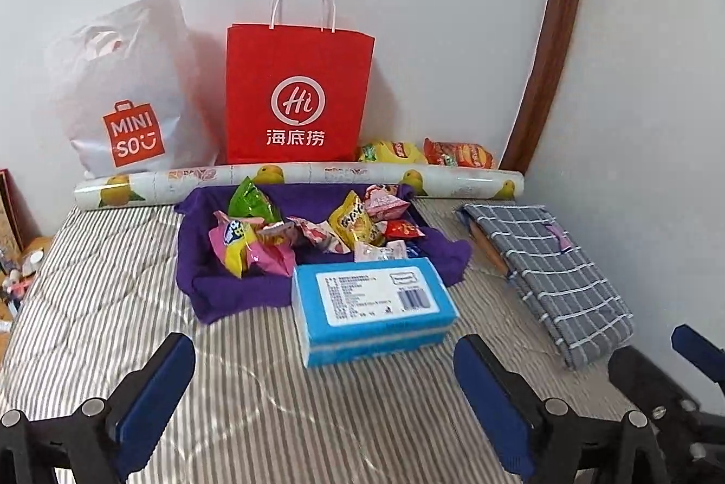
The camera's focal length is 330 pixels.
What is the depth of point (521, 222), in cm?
53.1
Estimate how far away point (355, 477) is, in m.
0.228
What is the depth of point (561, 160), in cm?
62.8
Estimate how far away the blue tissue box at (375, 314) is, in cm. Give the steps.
Actual size ≈ 10.0 cm
Edges: (367, 259), (382, 354)
Apparent size = √((382 − 367)² + (354 − 259)²) = 96 px
Depth = focal length × actual size ÷ apparent size = 330 × 10.0 ÷ 96 = 34.4 cm
